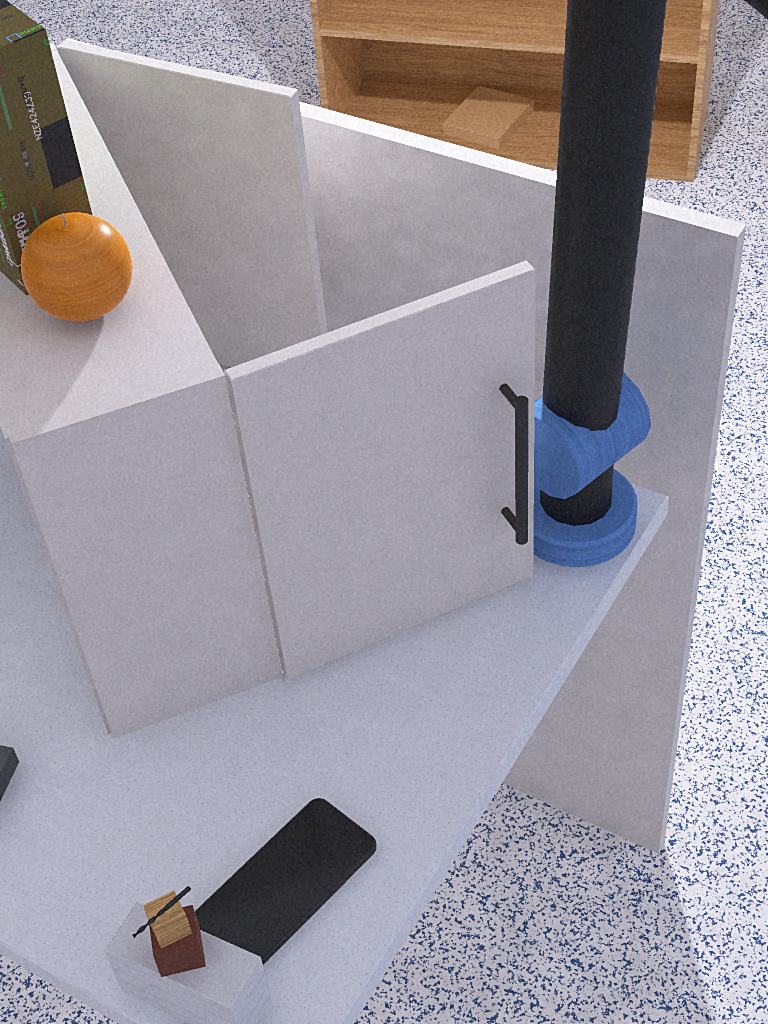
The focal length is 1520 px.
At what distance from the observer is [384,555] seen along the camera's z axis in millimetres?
1305

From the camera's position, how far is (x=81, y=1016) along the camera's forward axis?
2003mm

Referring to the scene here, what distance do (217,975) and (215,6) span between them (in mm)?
3136

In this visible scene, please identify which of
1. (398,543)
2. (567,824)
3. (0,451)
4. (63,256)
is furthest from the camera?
(567,824)

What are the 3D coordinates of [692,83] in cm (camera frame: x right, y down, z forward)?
(67.0, -93.0, 330.1)

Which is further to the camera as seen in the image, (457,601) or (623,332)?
(457,601)

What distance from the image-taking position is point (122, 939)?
1124mm

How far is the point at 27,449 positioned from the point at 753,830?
1.389 meters

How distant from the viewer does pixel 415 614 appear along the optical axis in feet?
4.529

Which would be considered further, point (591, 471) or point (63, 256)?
point (591, 471)

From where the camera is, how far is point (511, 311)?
46.33 inches

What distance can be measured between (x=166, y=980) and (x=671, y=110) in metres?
2.642

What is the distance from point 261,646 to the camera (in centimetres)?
132.5

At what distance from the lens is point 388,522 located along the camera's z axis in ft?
4.193

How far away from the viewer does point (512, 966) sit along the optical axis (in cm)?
201.0

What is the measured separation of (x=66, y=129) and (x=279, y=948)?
0.642 m

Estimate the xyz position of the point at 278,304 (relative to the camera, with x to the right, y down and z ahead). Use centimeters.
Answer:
(-10.7, -21.1, 154.4)
